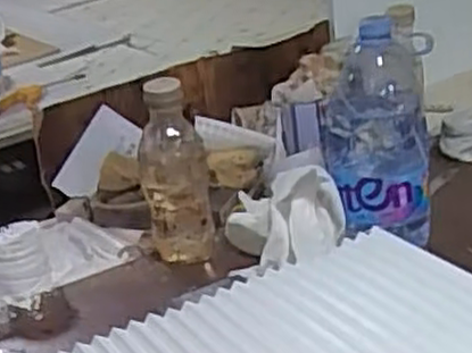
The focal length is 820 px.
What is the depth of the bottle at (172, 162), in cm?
90.2
